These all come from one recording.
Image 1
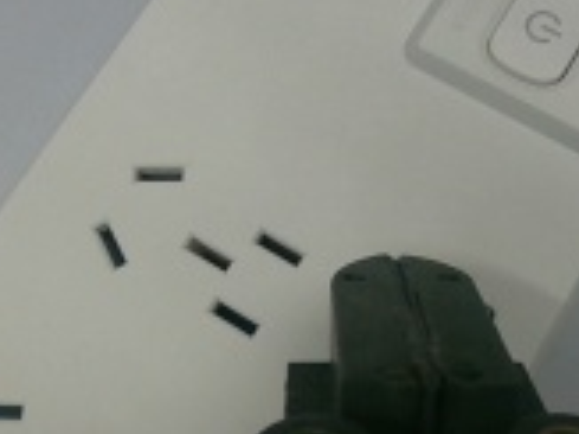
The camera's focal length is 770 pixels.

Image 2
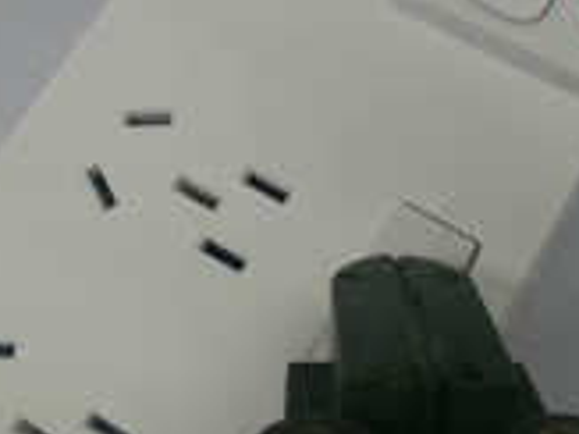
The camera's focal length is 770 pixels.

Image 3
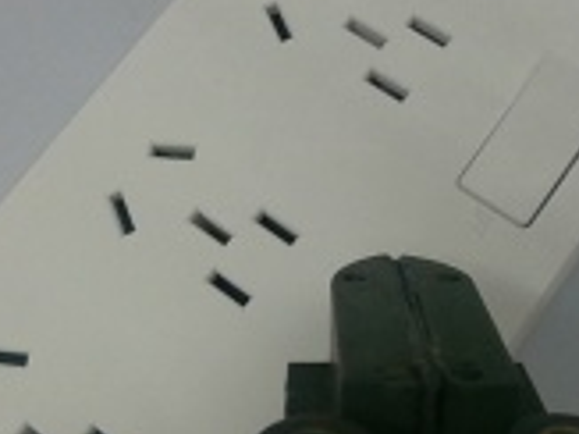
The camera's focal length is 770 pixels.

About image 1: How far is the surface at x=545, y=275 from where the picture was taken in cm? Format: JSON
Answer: {"answer_cm": 11.4}
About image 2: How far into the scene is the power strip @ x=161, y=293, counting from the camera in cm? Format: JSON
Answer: {"answer_cm": 11.8}
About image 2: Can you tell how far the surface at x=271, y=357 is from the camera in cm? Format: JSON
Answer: {"answer_cm": 11.2}
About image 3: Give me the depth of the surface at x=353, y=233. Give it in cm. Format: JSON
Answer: {"answer_cm": 12.5}
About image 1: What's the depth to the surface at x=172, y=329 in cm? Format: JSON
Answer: {"answer_cm": 11.7}
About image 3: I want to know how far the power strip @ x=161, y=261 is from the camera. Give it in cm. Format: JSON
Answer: {"answer_cm": 12.8}
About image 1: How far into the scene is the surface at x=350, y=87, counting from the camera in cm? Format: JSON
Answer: {"answer_cm": 12.5}
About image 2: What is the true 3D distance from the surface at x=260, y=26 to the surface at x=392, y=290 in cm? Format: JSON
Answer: {"answer_cm": 6.0}
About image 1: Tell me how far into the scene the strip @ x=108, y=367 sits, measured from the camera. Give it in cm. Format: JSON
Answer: {"answer_cm": 11.6}
